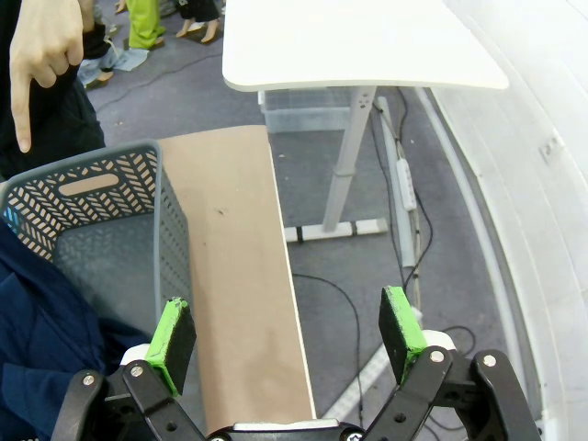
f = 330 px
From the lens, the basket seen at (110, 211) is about 40 cm away.
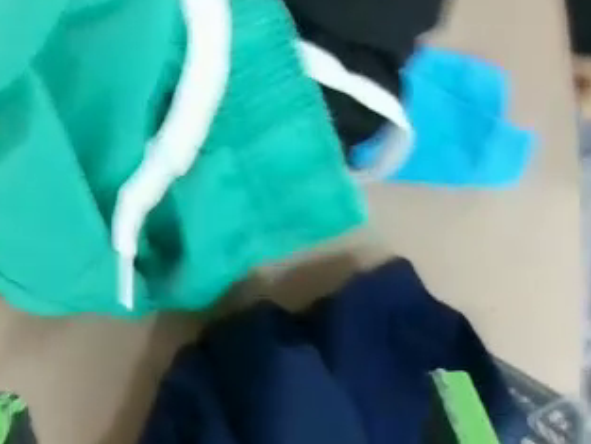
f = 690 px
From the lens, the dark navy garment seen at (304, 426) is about 28 cm away.
